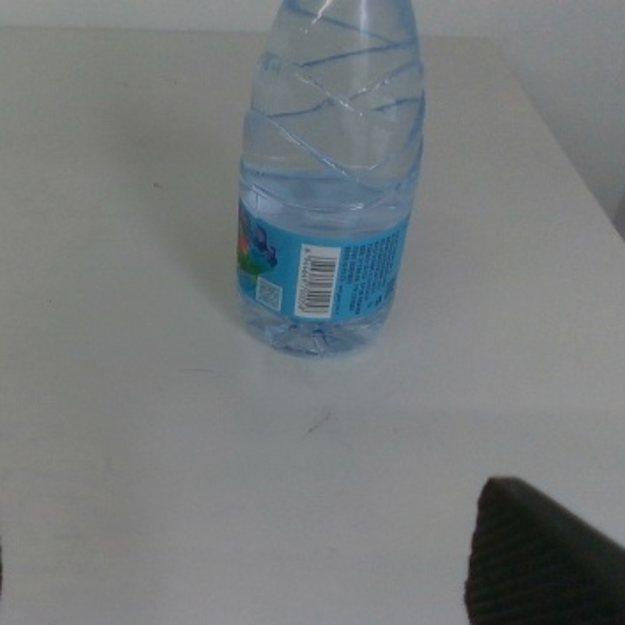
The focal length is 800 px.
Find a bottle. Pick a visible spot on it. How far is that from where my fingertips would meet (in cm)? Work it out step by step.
Where the fingertips would meet: at (241, 529), depth ≈ 11.9 cm
Bottle: at (336, 113), depth ≈ 24.9 cm
Ahead = object depth - fingertip depth = 24.9 - 11.9 = 13.0 cm
Right of the fingertips ≈ 3.7 cm
Down from the fingertips ≈ -9.5 cm
Total distance = √(ahead² + right² + down²) = √(13.0² + 3.7² + (-9.5)²) = 16.5 cm
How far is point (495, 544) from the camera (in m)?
0.11
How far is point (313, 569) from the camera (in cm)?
24.6
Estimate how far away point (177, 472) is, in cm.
27.4
